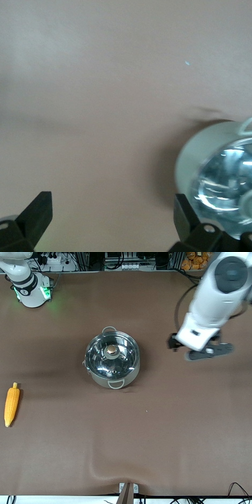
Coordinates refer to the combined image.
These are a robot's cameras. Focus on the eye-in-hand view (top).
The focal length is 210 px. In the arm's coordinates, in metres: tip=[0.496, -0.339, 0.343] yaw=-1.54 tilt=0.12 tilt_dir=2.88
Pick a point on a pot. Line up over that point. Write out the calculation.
Pot: at (204, 155)
Going straight down, the gripper lands at: (127, 122)
Gap right in the picture ≈ 0.149 m
Gap up in the picture ≈ -0.044 m
Picture right, in the arm's axes = (cos(yaw), sin(yaw)) = (cos(-1.54), sin(-1.54)) = (0.031, -1.000)
Picture up, in the arm's axes = (-sin(yaw), cos(yaw)) = (1.000, 0.031)
Move = gap right · picture right + gap up · picture up = 0.149 · (0.031, -1.000) + (-0.044) · (1.000, 0.031) = (-0.039, -0.150) m
Goal = tip + move = (0.496, -0.339) + (-0.039, -0.150) = (0.457, -0.489) m
Distance to move = √((-0.039)² + (-0.150)²) = 0.155 m
Lined up before the move (within 0.02 m)? 0.155 ≥ 0.02, so no
